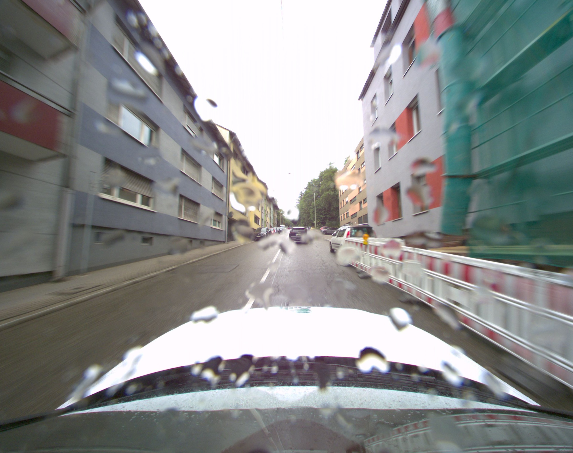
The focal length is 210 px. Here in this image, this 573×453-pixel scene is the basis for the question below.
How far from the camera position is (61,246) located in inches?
233

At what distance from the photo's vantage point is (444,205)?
5517mm

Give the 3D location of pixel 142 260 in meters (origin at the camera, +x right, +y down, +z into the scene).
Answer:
(-6.46, 1.51, 9.34)

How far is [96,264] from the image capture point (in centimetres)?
729

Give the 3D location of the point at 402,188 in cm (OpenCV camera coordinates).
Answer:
(538, -173, 1027)

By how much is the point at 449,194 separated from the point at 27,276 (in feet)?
35.1

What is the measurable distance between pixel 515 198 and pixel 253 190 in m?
32.7

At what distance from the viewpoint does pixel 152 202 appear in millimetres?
10357

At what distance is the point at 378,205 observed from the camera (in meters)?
13.1

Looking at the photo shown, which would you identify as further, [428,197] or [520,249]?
[428,197]

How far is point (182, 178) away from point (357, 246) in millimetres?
11041

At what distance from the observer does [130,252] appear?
28.9 ft

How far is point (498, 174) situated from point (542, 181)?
852mm

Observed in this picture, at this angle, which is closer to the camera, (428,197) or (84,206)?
(84,206)

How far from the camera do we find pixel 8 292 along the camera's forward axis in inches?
192

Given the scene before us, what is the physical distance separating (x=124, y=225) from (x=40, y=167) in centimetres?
319

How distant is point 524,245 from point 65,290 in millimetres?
10223

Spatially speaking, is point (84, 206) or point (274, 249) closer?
point (84, 206)

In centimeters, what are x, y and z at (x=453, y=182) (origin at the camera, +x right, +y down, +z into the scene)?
(404, -105, 530)

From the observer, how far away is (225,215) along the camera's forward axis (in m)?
21.3

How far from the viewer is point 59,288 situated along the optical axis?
5294 millimetres

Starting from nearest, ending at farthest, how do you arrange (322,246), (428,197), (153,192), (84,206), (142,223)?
(84,206) → (428,197) → (142,223) → (153,192) → (322,246)

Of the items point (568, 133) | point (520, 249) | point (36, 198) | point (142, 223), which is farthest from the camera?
point (142, 223)
